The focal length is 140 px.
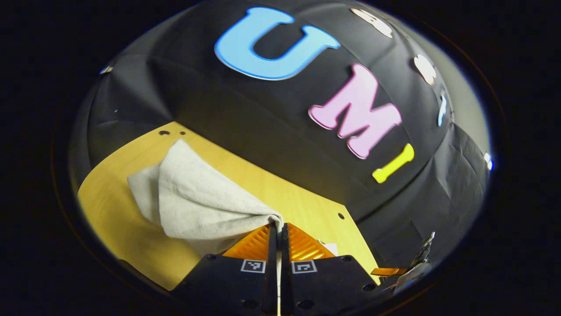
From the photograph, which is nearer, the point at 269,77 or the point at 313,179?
the point at 269,77

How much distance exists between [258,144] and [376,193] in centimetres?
79.7

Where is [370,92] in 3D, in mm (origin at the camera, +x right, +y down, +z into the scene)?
(279, -238, 323)

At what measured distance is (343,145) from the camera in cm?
48.4

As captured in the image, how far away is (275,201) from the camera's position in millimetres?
470

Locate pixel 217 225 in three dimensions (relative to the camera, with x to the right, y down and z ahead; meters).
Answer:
(-0.064, 0.075, 0.119)

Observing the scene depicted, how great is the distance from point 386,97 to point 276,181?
1.905ft

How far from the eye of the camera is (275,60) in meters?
0.275

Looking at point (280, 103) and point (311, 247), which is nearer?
point (311, 247)

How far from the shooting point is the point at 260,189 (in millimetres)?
485

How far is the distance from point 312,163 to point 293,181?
14.8 centimetres

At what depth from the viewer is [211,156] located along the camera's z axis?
1.548ft

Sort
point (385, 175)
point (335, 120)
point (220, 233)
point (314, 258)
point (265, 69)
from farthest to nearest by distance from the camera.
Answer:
point (385, 175), point (335, 120), point (265, 69), point (220, 233), point (314, 258)

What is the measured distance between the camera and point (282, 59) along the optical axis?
273 mm

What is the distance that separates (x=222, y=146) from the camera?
551 millimetres

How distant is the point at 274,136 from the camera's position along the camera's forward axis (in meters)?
0.494

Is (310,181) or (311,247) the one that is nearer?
(311,247)

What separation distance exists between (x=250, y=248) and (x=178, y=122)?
638 millimetres

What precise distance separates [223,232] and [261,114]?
400 mm

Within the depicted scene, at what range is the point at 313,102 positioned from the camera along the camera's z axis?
14.79 inches

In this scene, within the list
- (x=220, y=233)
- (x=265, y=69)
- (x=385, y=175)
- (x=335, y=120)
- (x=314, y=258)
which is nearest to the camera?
(x=314, y=258)

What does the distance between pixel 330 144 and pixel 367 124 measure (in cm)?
16.1

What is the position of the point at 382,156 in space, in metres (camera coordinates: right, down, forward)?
(0.465, -0.021, 0.519)
